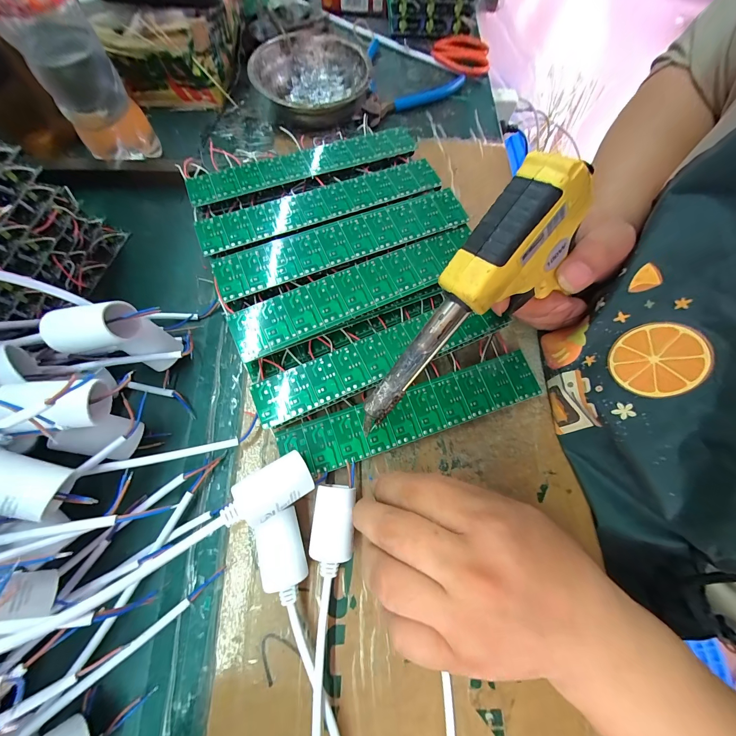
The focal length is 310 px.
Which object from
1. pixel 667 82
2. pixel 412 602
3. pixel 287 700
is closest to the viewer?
pixel 412 602

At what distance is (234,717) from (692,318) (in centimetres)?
35.6

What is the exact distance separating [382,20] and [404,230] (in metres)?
0.425

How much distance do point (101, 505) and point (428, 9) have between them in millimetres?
644

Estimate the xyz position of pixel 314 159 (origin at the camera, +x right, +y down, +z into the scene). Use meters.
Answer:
(-0.047, -0.184, 0.274)

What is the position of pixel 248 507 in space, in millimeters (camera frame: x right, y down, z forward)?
(-69, 80, 179)

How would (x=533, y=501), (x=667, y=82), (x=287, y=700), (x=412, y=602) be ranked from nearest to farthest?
(x=412, y=602) < (x=287, y=700) < (x=533, y=501) < (x=667, y=82)

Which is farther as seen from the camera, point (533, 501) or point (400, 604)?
point (533, 501)

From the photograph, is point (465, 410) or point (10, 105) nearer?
point (465, 410)

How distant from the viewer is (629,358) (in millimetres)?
196

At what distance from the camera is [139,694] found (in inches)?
7.36

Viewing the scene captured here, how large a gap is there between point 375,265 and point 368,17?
45.6 cm

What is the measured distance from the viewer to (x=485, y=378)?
0.805 ft

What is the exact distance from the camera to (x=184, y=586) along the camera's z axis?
0.206m

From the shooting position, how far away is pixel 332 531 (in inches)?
7.63

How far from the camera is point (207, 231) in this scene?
0.779ft

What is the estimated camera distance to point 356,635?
19.8 cm

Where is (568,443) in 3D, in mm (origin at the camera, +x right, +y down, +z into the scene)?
(152, 58, 237)

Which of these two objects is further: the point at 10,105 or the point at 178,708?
the point at 10,105

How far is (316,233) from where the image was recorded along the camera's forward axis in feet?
0.798

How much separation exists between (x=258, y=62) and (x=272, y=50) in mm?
30

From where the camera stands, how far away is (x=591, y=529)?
0.734 ft

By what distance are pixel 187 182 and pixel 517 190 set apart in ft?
0.851
